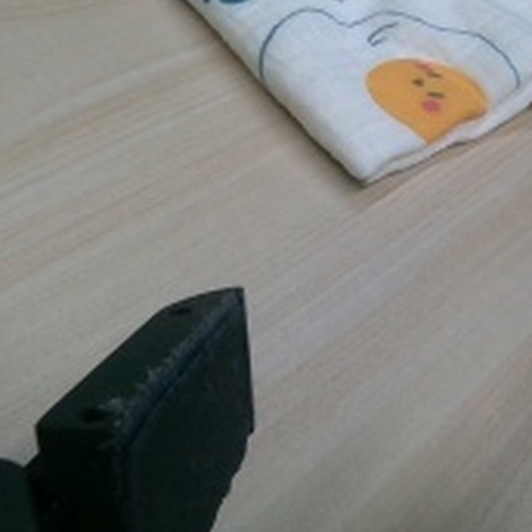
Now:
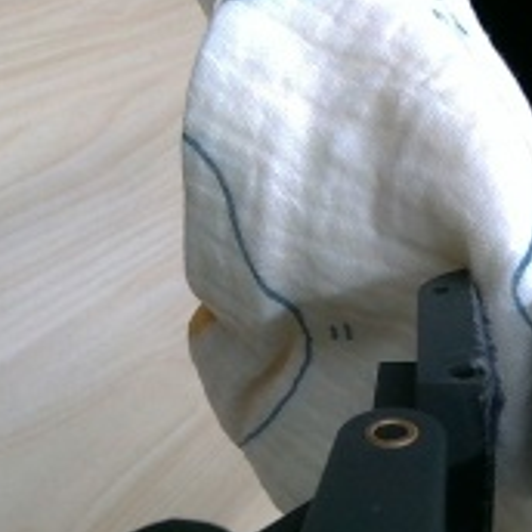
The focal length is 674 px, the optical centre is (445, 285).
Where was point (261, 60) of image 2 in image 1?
out of view
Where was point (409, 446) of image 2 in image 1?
on the gripper
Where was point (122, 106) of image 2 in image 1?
out of view
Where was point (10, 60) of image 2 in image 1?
out of view
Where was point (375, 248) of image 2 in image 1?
out of view
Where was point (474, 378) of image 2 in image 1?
on the gripper
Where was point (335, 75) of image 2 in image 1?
out of view
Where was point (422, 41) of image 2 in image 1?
out of view
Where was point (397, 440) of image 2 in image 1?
on the gripper
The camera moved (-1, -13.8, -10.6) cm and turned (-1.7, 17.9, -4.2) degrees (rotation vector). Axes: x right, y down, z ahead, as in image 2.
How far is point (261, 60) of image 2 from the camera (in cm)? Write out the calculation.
In image 1: out of view, so can't triangulate
Depth ≈ 10.4 cm
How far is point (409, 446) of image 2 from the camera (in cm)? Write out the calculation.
In image 1: it moves with the camera, so can't triangulate
Depth ≈ 6.8 cm
